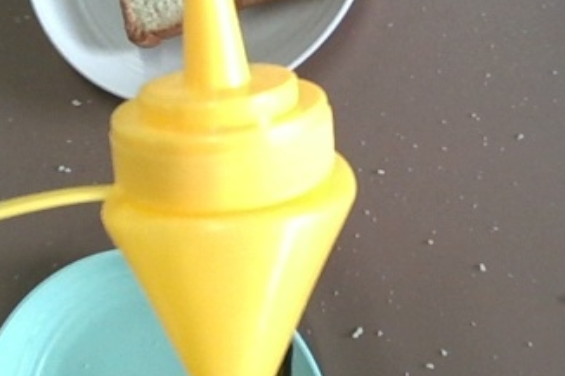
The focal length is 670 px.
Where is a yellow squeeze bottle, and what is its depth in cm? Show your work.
Position in the image: (227, 203)
Edge pixels: (109, 195), (324, 262)
Apparent size = √((324 − 109)² + (262 − 195)²) = 225 px
True size ≈ 3.9 cm
Depth = focal length × true size ÷ apparent size = 670 × 3.9 ÷ 225 = 11.6 cm
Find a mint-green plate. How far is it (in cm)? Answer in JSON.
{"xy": [82, 354], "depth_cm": 36.7}
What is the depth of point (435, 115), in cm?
34.4
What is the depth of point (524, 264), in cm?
32.9
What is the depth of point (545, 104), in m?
0.334
